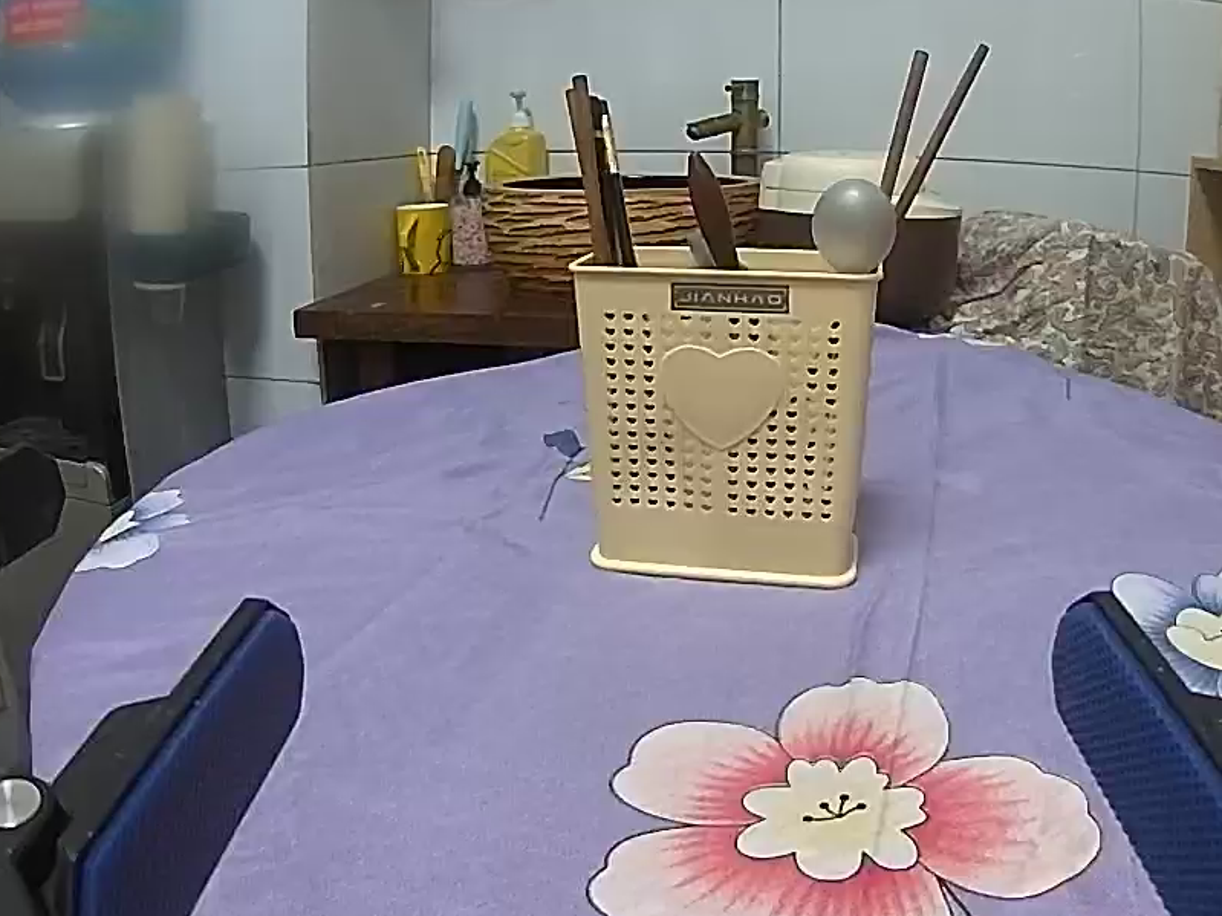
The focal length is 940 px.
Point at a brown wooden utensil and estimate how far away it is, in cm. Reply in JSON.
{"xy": [710, 214], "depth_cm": 43.1}
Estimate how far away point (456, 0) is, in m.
1.499
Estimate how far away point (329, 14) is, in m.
1.184
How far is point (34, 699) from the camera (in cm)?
30.9
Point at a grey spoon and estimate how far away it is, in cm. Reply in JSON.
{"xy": [855, 222], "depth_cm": 39.5}
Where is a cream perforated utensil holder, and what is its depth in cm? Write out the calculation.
Position in the image: (725, 413)
Edge pixels: (587, 402), (864, 423)
Span in pixels = sqrt((864 - 587)^2 + (423 - 402)^2) = 278 px
Real span ≈ 13.0 cm
Depth = focal length * real span / span in pixels = 940 * 13.0 / 278 = 44.0 cm
